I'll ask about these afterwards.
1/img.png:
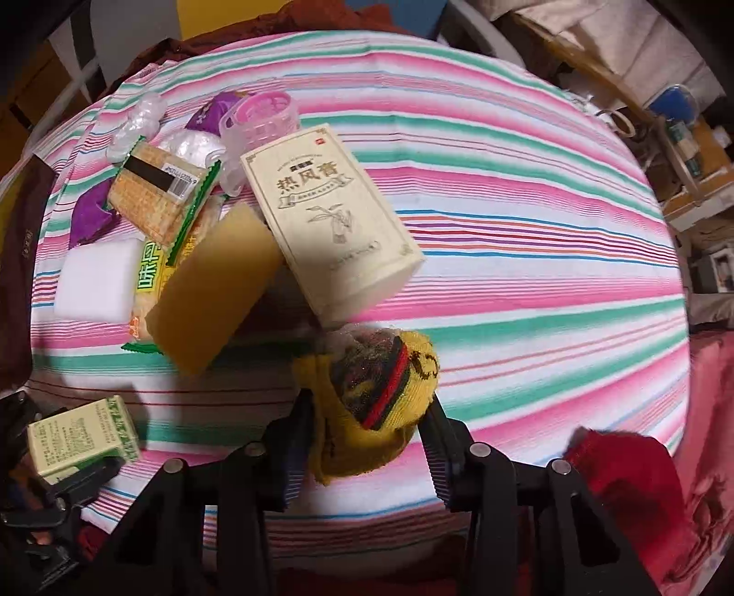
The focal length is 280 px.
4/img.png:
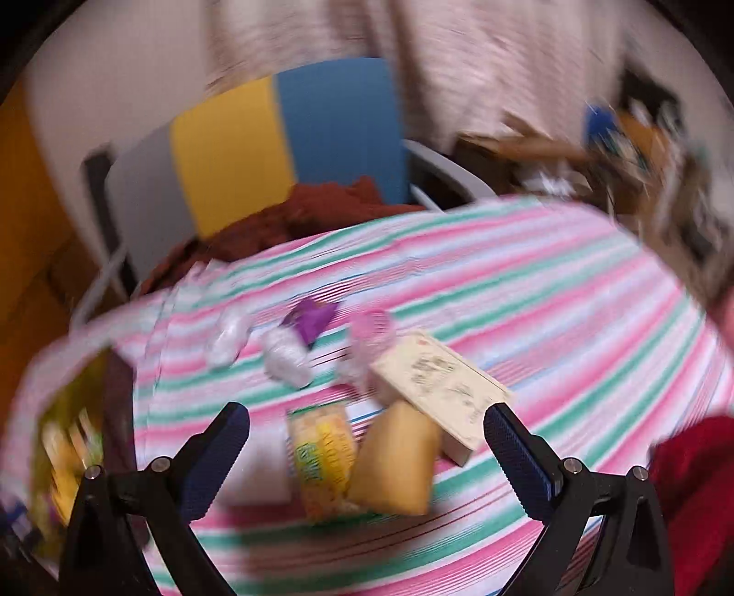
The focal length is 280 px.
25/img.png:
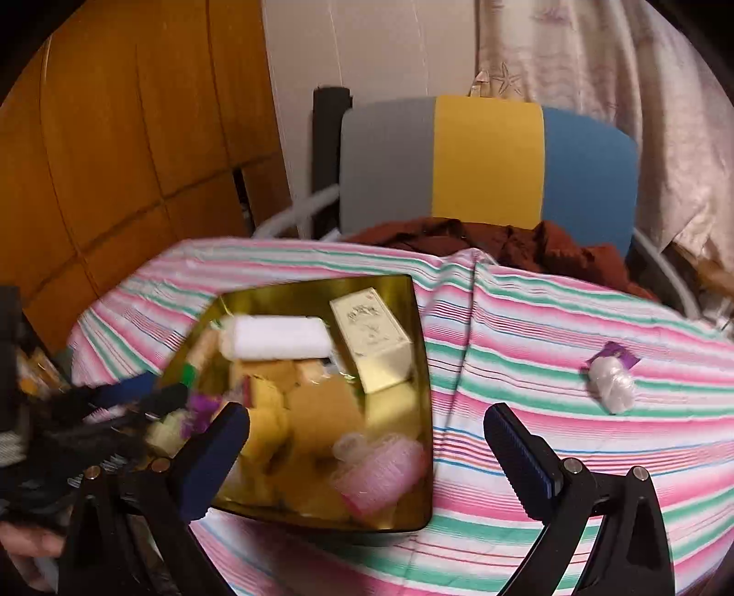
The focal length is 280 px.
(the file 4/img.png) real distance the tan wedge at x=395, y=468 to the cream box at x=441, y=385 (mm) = 69
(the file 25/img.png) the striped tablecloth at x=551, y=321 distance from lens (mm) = 323
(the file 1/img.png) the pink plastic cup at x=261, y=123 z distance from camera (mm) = 112
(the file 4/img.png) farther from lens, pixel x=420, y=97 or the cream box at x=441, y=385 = pixel x=420, y=97
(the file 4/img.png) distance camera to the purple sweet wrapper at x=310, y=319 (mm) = 283
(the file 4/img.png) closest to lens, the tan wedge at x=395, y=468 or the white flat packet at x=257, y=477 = tan wedge
